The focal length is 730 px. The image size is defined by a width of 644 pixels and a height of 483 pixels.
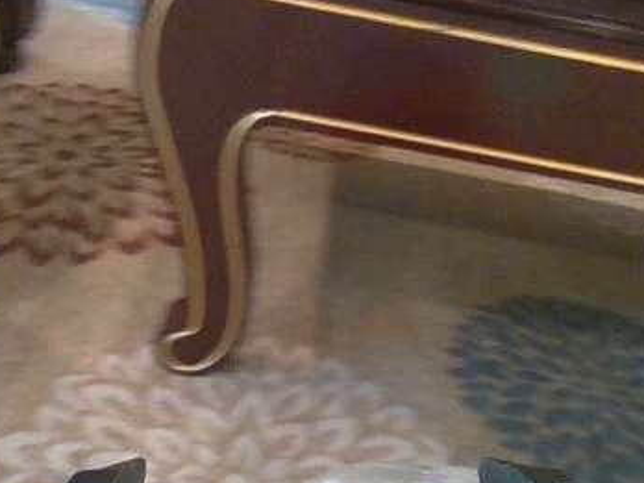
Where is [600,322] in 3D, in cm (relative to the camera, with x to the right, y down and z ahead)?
(39.0, 11.6, 104.4)

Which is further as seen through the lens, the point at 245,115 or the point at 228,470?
the point at 228,470

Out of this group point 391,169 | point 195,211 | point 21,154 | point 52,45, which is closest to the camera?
point 195,211

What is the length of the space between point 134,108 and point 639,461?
1.011 metres

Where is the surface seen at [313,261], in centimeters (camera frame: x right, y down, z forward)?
(-1.1, 3.1, 104.1)

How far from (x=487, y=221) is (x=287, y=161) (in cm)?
35.3

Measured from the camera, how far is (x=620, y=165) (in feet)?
2.102

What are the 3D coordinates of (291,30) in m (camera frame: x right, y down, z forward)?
(-0.024, -0.165, 0.594)

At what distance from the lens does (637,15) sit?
57.0 cm

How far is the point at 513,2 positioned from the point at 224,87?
0.234 metres

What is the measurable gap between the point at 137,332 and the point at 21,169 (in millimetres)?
417

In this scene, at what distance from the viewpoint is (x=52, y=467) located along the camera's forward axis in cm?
66.6

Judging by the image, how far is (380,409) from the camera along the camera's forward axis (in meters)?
0.814

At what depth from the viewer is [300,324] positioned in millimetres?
916

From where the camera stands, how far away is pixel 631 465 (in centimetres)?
81.2

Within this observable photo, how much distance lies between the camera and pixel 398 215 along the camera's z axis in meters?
1.203

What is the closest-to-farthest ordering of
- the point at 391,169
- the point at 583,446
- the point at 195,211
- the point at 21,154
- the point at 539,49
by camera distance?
the point at 539,49 < the point at 195,211 < the point at 583,446 < the point at 21,154 < the point at 391,169

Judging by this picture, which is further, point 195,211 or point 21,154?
point 21,154

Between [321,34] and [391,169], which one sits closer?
[321,34]

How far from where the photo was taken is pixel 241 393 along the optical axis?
0.798 meters

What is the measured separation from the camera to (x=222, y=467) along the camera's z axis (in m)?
0.705

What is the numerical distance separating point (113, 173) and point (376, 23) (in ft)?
2.224

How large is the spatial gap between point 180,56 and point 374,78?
0.160 meters
